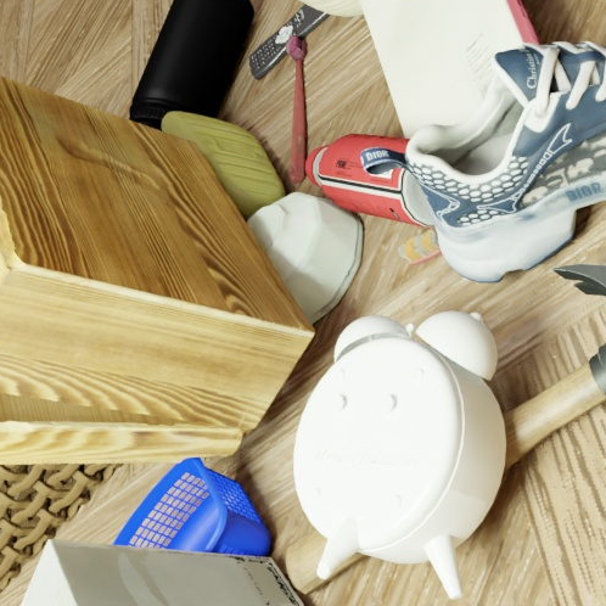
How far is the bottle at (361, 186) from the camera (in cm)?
86.6
